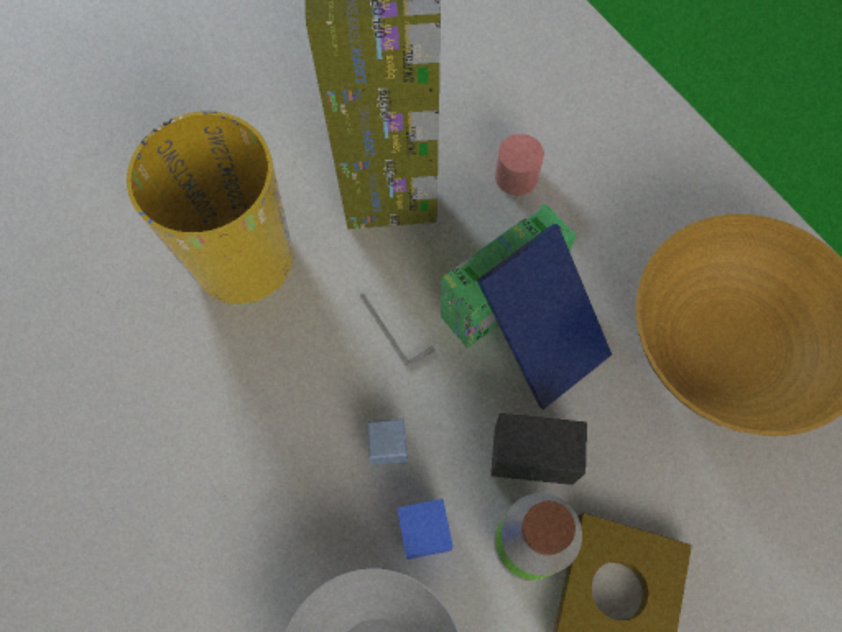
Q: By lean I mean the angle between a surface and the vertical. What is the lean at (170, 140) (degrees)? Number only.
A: 3
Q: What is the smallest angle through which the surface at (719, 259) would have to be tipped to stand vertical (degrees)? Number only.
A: 41
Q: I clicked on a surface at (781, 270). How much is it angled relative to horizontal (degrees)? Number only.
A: 51
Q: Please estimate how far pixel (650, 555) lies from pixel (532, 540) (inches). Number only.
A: 4.9
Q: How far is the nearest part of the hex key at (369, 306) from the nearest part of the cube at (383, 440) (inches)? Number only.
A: 1.8
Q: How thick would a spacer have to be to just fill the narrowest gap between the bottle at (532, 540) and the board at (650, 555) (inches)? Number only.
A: 0.2
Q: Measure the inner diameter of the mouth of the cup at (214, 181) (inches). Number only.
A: 3.5
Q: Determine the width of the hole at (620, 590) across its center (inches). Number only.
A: 1.5
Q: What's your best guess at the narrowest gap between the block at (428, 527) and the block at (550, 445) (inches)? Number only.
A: 1.6
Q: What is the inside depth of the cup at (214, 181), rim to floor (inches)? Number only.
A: 5.0
